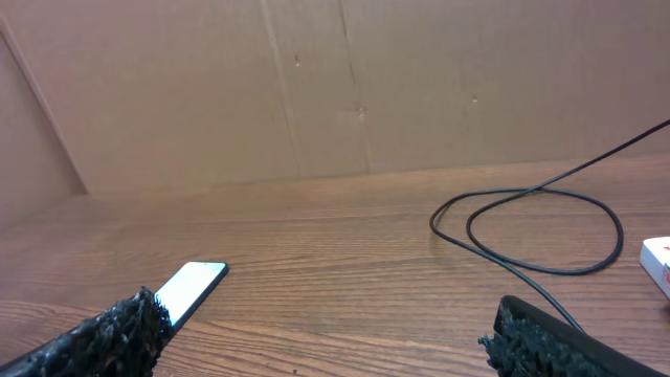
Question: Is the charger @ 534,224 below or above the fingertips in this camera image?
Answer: Above.

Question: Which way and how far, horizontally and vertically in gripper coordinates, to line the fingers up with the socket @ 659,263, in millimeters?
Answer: 282 mm right; 110 mm down.

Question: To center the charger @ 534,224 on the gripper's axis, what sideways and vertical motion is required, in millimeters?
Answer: 244 mm right; 141 mm down.

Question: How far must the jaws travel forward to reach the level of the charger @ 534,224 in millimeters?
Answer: 284 mm.

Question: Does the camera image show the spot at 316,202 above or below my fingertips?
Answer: Above.

